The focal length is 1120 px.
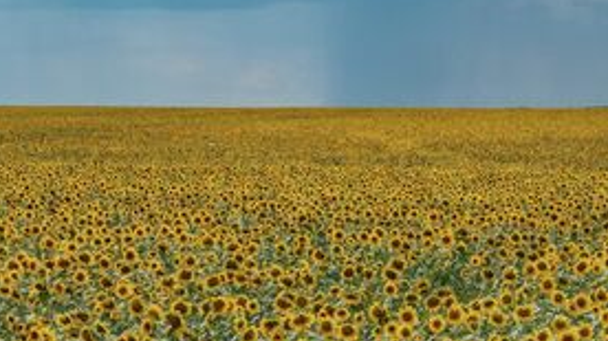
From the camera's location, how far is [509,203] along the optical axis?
68.6ft

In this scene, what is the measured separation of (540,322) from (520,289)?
5.11ft

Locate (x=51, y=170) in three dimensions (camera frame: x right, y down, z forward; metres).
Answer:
(-6.69, 0.00, 30.21)

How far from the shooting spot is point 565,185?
24.8 meters

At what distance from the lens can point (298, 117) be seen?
238ft

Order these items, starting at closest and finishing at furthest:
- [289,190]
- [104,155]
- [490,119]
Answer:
[289,190], [104,155], [490,119]

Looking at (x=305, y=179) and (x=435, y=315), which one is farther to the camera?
(x=305, y=179)

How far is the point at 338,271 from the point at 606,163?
24.3 m

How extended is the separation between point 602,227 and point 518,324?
814cm

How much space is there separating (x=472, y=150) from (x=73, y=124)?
27.0m

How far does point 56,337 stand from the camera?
981 centimetres

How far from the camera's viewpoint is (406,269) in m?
14.3

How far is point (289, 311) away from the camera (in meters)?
10.7

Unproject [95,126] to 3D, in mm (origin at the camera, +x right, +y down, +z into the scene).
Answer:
(-11129, -2356, 60865)

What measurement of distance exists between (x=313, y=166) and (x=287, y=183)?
308 inches

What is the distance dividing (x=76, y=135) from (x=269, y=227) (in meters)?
36.9

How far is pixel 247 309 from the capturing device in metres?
10.7

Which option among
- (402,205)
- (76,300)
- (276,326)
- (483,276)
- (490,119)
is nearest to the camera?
(276,326)

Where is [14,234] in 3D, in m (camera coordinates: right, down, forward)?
(-4.04, 0.90, 15.92)

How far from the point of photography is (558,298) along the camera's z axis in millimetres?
11302

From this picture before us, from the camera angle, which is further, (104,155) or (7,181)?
(104,155)

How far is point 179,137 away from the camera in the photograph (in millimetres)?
51180

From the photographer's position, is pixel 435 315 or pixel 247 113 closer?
pixel 435 315
